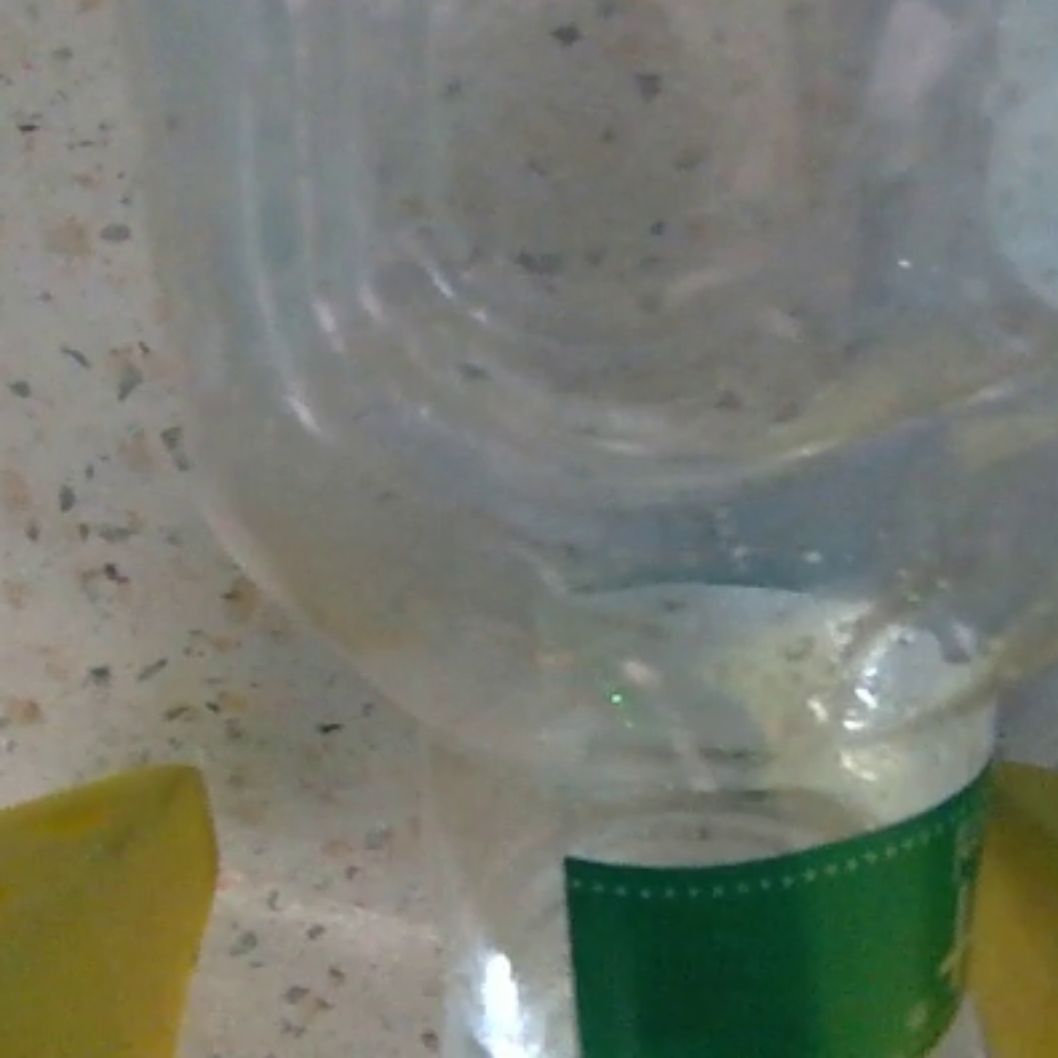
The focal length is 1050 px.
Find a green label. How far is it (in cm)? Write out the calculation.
Location: (818, 952)
Endpoints: (571, 952), (968, 916)
Size in the image = √((968 - 571)² + (952 - 916)²) = 399 px
True size ≈ 2.6 cm
Distance = focal length × true size / size in the image = 1050 × 2.6 / 399 = 6.8 cm
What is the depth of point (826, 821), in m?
0.064
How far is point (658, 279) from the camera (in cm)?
9.7
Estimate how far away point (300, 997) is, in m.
0.110
